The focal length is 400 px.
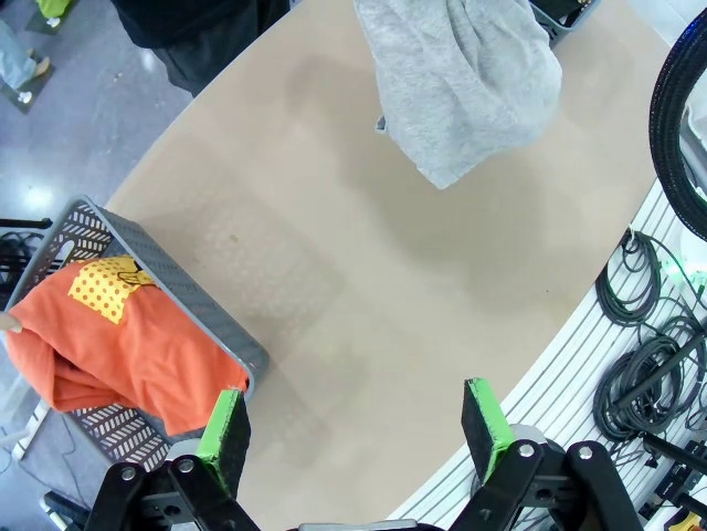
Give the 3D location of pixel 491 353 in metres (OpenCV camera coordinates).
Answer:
(0.181, 0.113, 0.494)

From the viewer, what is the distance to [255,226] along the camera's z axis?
499 millimetres

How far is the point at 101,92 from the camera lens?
1.408 meters

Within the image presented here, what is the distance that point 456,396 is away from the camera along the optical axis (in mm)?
491

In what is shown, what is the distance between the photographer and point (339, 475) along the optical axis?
1.598ft

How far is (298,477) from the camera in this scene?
487mm

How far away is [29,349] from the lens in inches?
13.03

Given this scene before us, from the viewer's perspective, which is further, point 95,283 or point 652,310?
point 652,310

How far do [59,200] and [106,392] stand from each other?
1.423 metres

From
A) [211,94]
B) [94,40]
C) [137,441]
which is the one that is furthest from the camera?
[94,40]

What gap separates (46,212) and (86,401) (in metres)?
1.472

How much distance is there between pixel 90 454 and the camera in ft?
4.389

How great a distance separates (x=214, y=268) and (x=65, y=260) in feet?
0.675

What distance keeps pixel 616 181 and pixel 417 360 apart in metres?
0.403

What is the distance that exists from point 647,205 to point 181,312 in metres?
0.839

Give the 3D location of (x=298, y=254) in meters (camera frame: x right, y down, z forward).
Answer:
(-0.067, -0.015, 0.498)

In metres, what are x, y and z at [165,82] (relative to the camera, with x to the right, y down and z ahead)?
(-0.775, -0.763, 1.406)

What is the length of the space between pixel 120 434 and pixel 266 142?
0.427 meters

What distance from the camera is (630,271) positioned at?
63.3 cm

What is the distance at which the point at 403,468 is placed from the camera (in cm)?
48.7

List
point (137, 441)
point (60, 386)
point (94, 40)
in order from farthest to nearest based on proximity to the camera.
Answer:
point (94, 40) → point (137, 441) → point (60, 386)

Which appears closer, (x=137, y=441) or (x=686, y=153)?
(x=137, y=441)

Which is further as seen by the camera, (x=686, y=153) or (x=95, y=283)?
(x=686, y=153)
